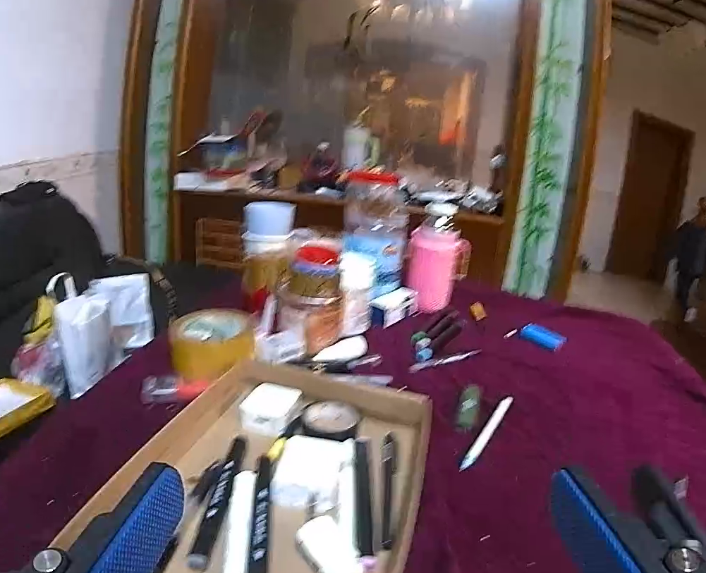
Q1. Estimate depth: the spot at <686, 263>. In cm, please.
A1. 258.9

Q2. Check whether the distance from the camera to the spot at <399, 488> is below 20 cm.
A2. nope

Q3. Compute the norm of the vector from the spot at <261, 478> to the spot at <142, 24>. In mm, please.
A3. 1843

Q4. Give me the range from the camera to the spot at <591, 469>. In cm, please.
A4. 37.3

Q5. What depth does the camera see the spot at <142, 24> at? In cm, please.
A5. 140.2

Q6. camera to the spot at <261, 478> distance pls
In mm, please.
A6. 309

